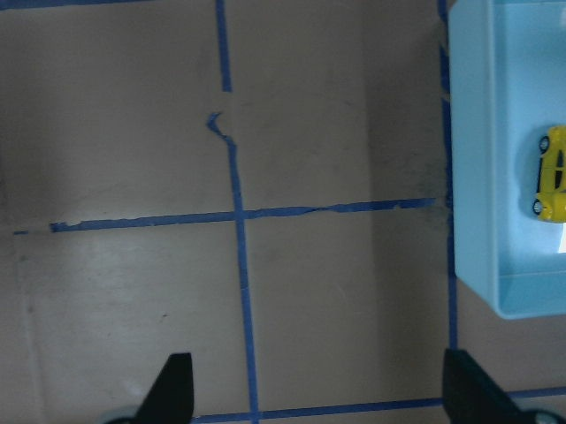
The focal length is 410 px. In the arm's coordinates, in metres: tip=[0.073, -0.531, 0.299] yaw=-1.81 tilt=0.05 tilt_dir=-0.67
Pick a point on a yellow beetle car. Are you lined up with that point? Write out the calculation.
Yellow beetle car: pixel (549, 205)
Spot straight below the gripper: (291, 250)
Gap right in the image ≈ 0.278 m
Gap up in the image ≈ 0.047 m
Image right, in the arm's axes = (cos(yaw), sin(yaw)) = (cos(-1.81), sin(-1.81)) = (-0.237, -0.972)
Image up, in the arm's axes = (-sin(yaw), cos(yaw)) = (0.972, -0.237)
Move = gap right × image right + gap up × image up = 0.278 × (-0.237, -0.972) + 0.047 × (0.972, -0.237) = (-0.020, -0.281) m
New position = tip + move = (0.073, -0.531) + (-0.020, -0.281) = (0.053, -0.812) m
Length of the move = √((-0.020)² + (-0.281)²) = 0.282 m
Lined up (within 0.02 m)? 0.282 ≥ 0.02, so no
